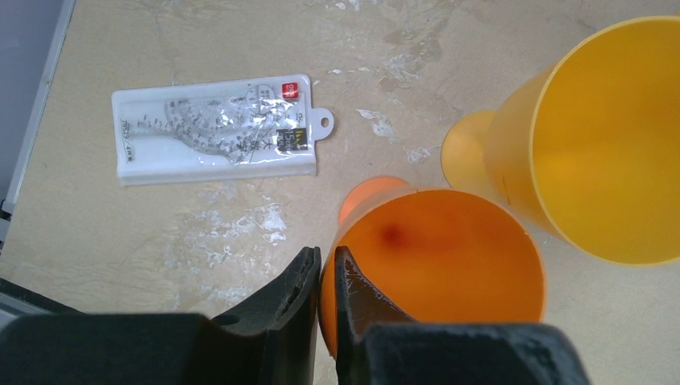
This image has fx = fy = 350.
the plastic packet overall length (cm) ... 19.1
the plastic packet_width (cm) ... 8.0
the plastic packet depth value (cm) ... 29.0
